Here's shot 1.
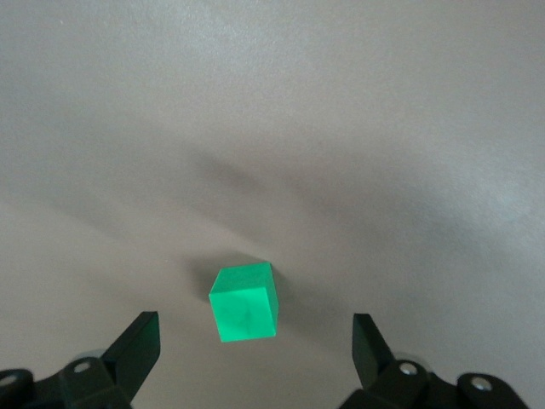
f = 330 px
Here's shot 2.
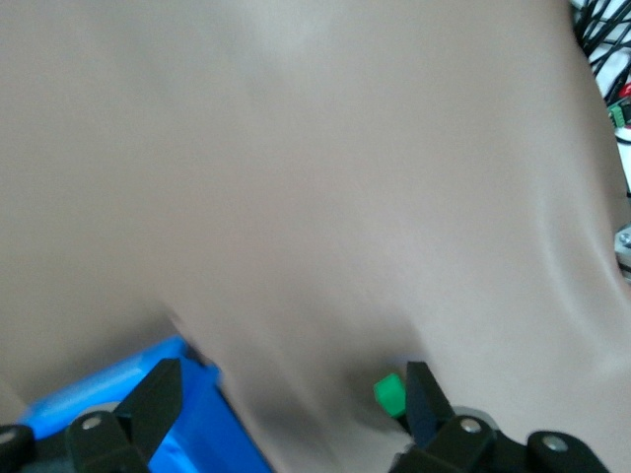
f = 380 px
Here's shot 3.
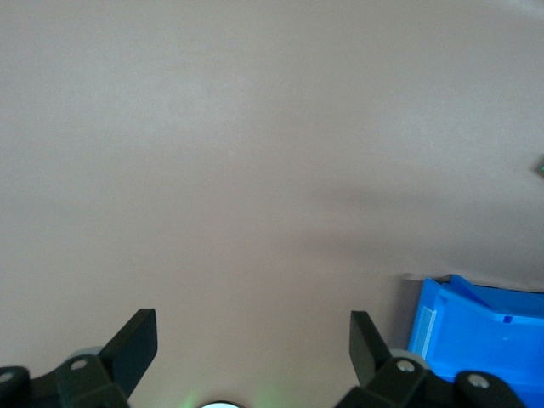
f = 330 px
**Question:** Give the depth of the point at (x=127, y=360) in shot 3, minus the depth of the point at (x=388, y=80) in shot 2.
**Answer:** -31.8 centimeters

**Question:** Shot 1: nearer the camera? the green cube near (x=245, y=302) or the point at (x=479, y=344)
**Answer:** the green cube near (x=245, y=302)

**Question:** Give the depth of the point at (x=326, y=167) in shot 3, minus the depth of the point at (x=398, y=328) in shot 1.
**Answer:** 36.9 centimeters

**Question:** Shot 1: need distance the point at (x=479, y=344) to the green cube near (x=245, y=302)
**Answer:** 16.5 centimeters

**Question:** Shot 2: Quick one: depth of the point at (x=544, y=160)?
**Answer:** 46.6 centimeters

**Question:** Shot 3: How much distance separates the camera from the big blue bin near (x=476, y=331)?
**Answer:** 65.2 centimeters

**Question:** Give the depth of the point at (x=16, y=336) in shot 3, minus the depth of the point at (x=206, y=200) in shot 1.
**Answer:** 44.6 centimeters

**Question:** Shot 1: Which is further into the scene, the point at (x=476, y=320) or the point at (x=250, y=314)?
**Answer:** the point at (x=476, y=320)

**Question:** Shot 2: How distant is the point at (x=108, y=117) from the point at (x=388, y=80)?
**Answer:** 33.7 centimeters

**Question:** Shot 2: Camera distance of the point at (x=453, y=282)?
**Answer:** 49.7 centimeters

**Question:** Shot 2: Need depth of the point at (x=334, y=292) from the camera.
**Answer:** 50.3 centimeters

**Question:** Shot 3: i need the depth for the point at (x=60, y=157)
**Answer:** 58.8 centimeters

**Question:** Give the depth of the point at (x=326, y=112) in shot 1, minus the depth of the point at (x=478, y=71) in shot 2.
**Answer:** -24.3 centimeters

